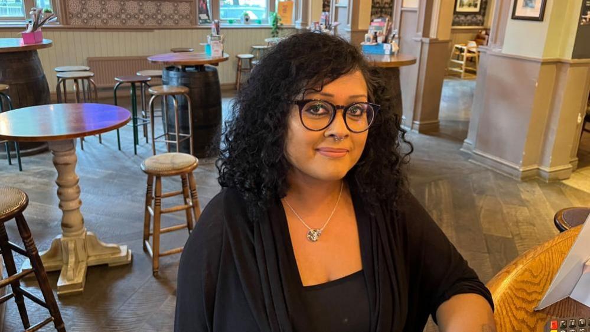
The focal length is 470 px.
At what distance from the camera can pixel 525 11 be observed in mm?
3908

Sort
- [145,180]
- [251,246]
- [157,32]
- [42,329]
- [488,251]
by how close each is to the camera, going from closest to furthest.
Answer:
[251,246]
[42,329]
[488,251]
[145,180]
[157,32]

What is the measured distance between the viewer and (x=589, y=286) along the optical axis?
994mm

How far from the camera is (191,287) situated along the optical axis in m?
1.05

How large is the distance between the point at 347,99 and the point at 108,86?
6.81 metres

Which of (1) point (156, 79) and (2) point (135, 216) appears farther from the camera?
(1) point (156, 79)

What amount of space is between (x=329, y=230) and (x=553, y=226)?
9.26 feet

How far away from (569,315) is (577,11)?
353cm

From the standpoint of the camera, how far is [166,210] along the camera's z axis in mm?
2619

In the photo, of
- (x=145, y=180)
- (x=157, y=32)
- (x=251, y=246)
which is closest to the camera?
(x=251, y=246)

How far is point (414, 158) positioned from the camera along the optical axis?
187 inches

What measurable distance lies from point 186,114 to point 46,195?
1438mm

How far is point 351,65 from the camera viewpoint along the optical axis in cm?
107

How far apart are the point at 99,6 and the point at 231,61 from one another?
2.16 m

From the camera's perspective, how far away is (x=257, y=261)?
3.37ft

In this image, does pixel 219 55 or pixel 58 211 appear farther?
pixel 219 55

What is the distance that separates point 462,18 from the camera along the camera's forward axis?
10164mm

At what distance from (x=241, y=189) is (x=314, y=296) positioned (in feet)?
0.99

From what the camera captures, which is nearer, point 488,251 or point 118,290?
point 118,290

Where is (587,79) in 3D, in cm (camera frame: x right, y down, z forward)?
(252, -75, 401)

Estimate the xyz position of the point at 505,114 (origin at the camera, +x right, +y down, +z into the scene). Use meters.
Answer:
(1.92, -0.47, 4.25)

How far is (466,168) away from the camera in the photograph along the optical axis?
4.47 metres

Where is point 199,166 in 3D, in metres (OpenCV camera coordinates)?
(-0.90, 0.00, 4.38)
